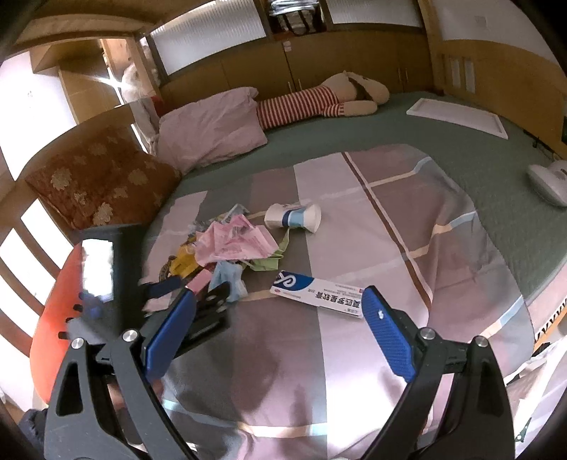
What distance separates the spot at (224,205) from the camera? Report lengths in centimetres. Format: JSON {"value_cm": 55.2}
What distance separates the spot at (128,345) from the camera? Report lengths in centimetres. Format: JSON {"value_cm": 6.1}
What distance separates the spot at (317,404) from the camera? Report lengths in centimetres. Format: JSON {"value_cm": 18.7}
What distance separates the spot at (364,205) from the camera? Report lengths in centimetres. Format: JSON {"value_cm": 40.9}
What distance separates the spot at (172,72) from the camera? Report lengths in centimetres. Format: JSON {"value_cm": 104.5}
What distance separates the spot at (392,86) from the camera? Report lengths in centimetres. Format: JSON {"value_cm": 107.6}
